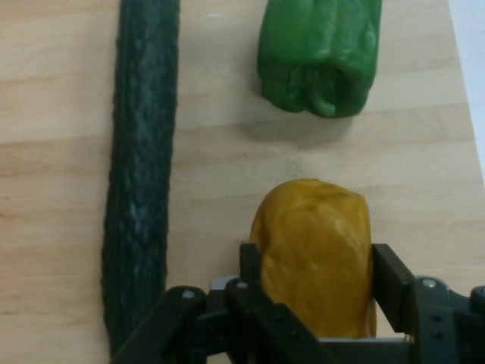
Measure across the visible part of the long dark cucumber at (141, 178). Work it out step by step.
True size: about 3.4 cm
Opposite edges: (109, 176), (169, 180)
Size in the image = sqrt((169 - 109)^2 + (180 - 176)^2) = 60 px
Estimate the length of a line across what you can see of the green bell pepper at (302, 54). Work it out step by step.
True size: about 6.1 cm
Opposite edges: (258, 50), (377, 61)
Size in the image = sqrt((377 - 258)^2 + (61 - 50)^2) = 120 px
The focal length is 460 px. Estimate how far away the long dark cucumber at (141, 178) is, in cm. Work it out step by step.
Distance = focal length * true size / size in the image = 460 * 3.4 / 60 = 26.1 cm
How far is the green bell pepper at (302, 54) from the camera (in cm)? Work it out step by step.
Distance = focal length * true size / size in the image = 460 * 6.1 / 120 = 23.4 cm
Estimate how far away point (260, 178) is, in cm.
28.4
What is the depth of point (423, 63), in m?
0.291
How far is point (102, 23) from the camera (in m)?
0.326
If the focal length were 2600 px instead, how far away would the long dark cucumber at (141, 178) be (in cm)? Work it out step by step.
Distance = focal length * true size / size in the image = 2600 * 3.4 / 60 = 147.3 cm
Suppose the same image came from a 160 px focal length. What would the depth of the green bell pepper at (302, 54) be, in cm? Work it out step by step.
Distance = focal length * true size / size in the image = 160 * 6.1 / 120 = 8.1 cm
